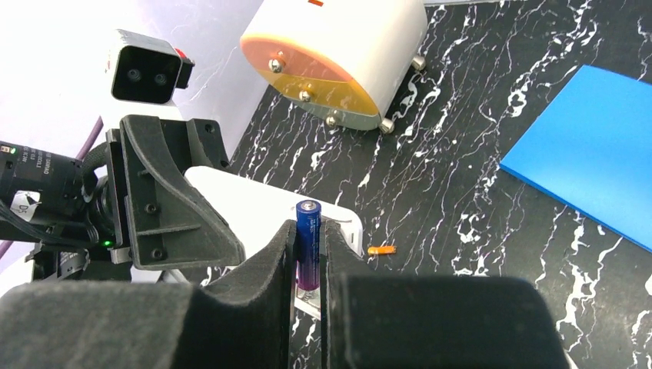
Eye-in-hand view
Find the distance between the spot at pixel x=349, y=225 and the blue-purple battery at x=308, y=242. Measure in mm. Leave out the unit. -> 23
From the camera's point of view, which is nearer: the spot at pixel x=468, y=305 or the blue-purple battery at x=308, y=242? -> spot at pixel x=468, y=305
What's the 3D distance the spot at pixel x=359, y=85 to the spot at pixel x=633, y=211? Measure in mm. Leave out the unit. -> 335
Not the pixel distance, the real one: how far is the spot at pixel x=324, y=139 from the spot at pixel x=468, y=305? Measure in mm. Leave out the unit. -> 634
